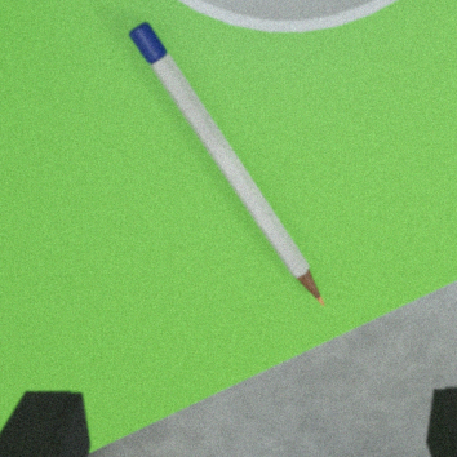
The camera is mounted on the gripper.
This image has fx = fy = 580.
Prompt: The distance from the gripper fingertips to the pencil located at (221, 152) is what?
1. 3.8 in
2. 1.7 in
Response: 1

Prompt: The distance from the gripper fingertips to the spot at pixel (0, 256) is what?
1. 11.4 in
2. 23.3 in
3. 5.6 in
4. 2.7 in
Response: 3

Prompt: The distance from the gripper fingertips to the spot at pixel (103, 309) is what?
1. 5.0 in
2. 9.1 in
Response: 1

